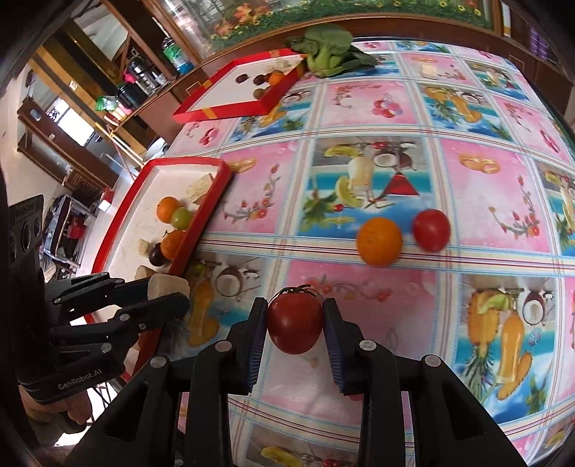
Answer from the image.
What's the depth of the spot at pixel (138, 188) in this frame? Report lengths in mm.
311 mm
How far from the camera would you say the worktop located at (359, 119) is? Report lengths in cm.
23 cm
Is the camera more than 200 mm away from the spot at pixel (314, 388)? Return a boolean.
False
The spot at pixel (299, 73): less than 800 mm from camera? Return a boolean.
True
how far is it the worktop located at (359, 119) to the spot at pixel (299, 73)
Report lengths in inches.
8 in
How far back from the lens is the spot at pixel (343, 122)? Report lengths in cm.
24 cm
